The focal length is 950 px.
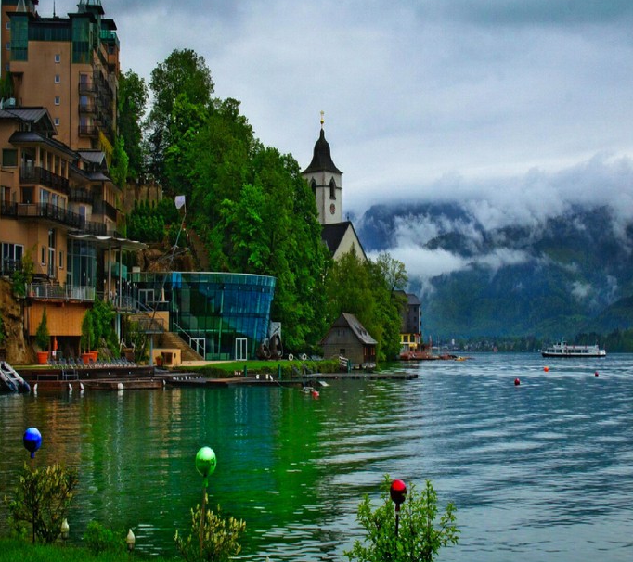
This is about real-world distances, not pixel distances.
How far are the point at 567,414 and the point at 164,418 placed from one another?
27.0m

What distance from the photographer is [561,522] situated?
2628 centimetres

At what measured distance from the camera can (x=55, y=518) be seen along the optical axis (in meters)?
20.7

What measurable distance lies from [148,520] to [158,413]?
30880 millimetres

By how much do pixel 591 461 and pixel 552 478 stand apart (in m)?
5.66

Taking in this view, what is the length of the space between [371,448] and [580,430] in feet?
51.2

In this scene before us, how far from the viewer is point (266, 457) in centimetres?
3801

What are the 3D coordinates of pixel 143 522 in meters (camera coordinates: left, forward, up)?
(4.46, 24.57, -6.23)

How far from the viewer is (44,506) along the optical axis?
2027cm

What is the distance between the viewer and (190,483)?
1205 inches

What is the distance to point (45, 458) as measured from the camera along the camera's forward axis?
35.0m

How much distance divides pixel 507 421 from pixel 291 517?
32815mm

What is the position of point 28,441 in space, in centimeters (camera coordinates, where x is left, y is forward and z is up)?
(619, 2048, -346)

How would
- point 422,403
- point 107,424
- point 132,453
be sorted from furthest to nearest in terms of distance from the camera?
point 422,403, point 107,424, point 132,453

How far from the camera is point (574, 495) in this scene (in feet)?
100

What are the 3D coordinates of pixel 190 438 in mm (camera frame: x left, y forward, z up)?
(5704, 43216, -7137)

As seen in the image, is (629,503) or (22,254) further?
(22,254)

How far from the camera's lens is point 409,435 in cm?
4742

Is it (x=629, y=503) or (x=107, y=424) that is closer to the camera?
(x=629, y=503)

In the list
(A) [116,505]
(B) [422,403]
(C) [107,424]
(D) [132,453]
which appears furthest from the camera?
(B) [422,403]

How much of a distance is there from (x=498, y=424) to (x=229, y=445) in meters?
19.5

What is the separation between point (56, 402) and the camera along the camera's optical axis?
61085mm
